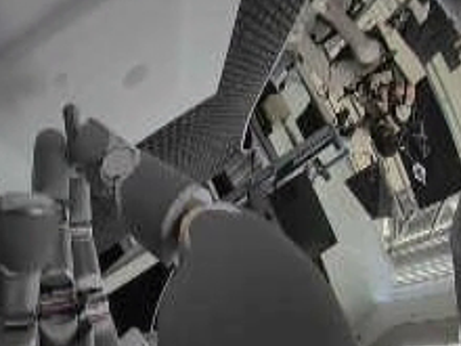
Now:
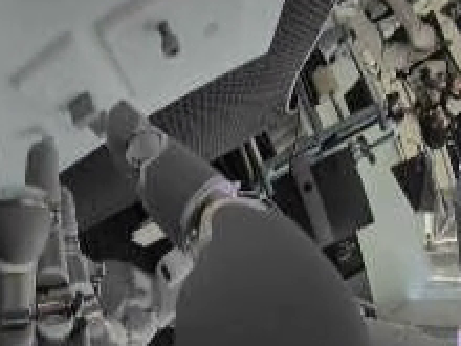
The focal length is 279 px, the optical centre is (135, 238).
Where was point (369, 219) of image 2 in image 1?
[332, 239]
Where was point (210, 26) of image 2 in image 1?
[138, 68]
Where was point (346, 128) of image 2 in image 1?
[301, 154]
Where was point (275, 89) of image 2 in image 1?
[229, 127]
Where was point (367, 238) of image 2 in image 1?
[332, 259]
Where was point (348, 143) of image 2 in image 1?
[304, 167]
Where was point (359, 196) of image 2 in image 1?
[319, 217]
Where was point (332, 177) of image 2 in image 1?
[290, 203]
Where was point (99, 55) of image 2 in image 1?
out of view
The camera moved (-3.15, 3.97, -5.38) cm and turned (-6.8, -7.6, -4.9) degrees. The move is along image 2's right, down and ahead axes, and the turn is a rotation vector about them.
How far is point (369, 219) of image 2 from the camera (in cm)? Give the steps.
In image 1: (332, 239)
Lens distortion: too large to triangulate
Depth by eye ≈ 101.0 cm
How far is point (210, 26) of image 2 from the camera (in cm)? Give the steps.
In image 1: (138, 68)
Lens distortion: too large to triangulate
Depth by eye ≈ 20.4 cm
